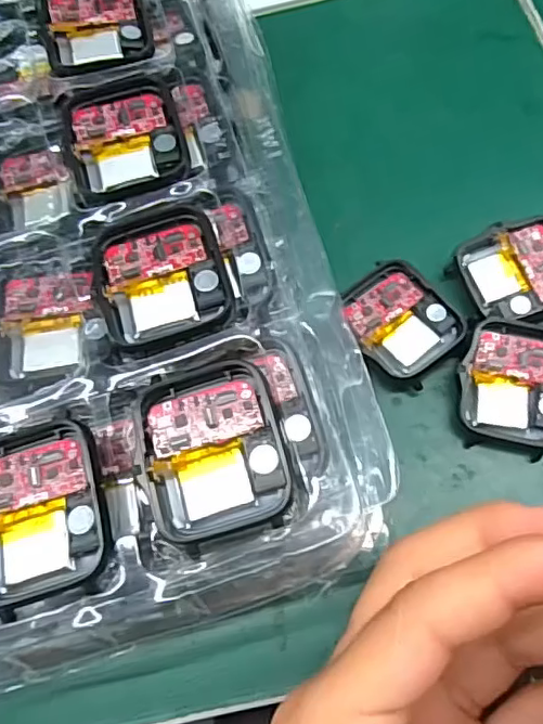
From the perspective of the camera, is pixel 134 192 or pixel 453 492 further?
pixel 453 492

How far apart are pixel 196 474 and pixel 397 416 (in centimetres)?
9.2

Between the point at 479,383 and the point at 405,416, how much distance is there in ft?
0.10

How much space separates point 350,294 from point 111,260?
0.10m

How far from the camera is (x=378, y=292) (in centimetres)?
23.5

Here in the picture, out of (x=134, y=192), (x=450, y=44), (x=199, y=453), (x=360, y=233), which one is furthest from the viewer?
(x=450, y=44)

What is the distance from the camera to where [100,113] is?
203 millimetres

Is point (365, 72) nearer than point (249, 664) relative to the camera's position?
No

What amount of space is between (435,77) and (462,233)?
0.09 metres

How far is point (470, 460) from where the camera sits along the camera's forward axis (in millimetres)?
216

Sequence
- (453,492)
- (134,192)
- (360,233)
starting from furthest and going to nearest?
(360,233) > (453,492) > (134,192)

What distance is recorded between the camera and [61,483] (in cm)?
16.2

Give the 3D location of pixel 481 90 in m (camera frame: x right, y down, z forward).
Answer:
(0.096, -0.123, 0.271)

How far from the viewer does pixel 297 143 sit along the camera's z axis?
274 millimetres

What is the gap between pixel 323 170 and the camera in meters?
0.27

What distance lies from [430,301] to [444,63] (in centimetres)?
12.7

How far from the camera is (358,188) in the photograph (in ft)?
0.85

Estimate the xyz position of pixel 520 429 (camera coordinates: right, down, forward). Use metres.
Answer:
(0.088, 0.024, 0.213)

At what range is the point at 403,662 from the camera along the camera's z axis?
0.454 ft

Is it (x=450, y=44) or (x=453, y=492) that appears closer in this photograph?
(x=453, y=492)

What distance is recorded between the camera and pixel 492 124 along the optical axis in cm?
26.4

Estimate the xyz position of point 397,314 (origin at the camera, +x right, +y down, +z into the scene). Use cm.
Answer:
(4.8, -1.8, 23.1)
